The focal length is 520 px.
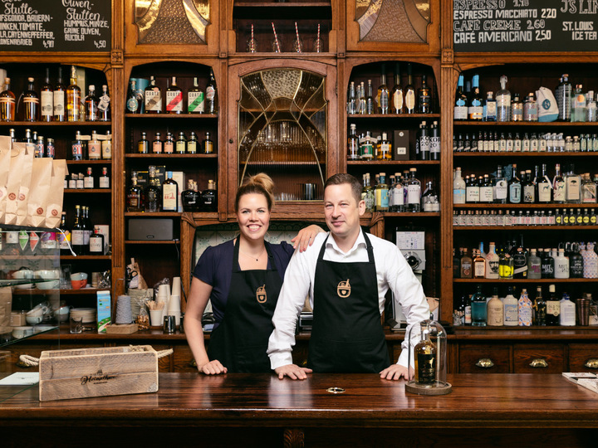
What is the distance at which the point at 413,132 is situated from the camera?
3838 mm

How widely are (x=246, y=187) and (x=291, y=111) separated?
58.0 inches

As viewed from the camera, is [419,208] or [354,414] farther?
[419,208]

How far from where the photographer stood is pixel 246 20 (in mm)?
3807

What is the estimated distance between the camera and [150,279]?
3.83m

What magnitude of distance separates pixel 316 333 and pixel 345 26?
2.27 metres

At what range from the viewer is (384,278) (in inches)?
87.4

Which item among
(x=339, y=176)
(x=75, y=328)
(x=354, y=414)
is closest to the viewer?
(x=354, y=414)

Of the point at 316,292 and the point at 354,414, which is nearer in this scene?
the point at 354,414

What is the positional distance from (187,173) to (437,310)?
204 cm

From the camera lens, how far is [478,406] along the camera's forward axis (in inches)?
58.9

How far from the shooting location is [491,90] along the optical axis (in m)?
3.84

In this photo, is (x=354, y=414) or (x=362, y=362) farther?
(x=362, y=362)

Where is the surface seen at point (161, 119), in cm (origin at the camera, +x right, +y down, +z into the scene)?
(-97, -74, 362)

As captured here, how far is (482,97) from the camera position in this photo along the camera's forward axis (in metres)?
3.78

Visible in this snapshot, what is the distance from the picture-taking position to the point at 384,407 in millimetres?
1479

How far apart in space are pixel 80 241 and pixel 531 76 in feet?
11.4

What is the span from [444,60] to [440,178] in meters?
0.80

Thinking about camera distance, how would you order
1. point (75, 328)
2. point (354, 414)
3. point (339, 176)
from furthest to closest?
point (75, 328), point (339, 176), point (354, 414)

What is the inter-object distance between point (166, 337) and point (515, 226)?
7.97 ft

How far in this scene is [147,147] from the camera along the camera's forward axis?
3.62 m

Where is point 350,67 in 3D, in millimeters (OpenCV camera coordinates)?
(348, -1065, 3510)

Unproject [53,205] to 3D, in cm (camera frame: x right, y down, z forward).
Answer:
(-98, -7, 206)
